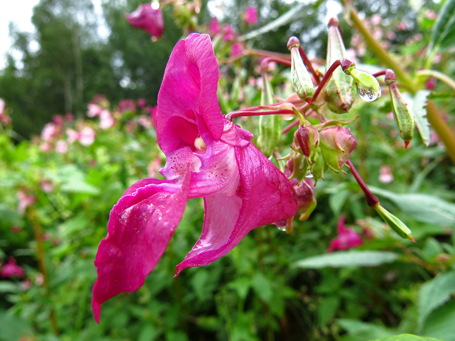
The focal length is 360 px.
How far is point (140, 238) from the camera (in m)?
0.044
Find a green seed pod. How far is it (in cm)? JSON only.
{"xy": [338, 79], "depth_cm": 5.5}
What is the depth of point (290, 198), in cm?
5.2
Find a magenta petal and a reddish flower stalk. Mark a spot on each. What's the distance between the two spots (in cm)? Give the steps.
Magenta petal: pixel (137, 236), depth: about 4.5 cm
Reddish flower stalk: pixel (363, 186), depth: about 5.5 cm
Difference in the image plane: about 3.3 cm
Depth difference = 5.5 - 4.5 = 1.0 cm
Distance = sqrt(difference in the image plane^2 + depth difference^2) = sqrt(3.3^2 + 1.0^2) = 3.4 cm
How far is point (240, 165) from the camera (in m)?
0.051
